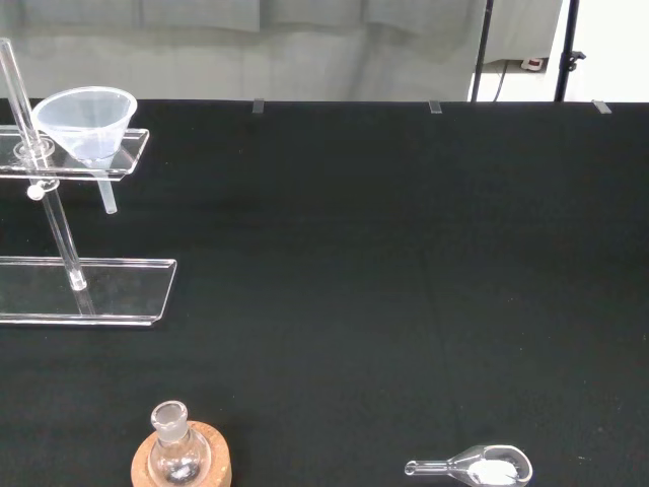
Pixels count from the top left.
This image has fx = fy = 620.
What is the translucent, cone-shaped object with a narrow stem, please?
A plastic funnel.
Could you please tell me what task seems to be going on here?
It looks like a chemistry lab glassware handling task is being set up or carried out.
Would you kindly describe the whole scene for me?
A black-covered table holds a few pieces of lab equipment, with a clear stand on the left and glassware near the bottom edge. Much of the table is empty, and a pale grey curtain and dark poles are visible behind it.
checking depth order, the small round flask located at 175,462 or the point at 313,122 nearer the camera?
small round flask located at 175,462
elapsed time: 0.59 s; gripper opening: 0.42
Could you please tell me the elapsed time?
The elapsed time is 0.59 s.
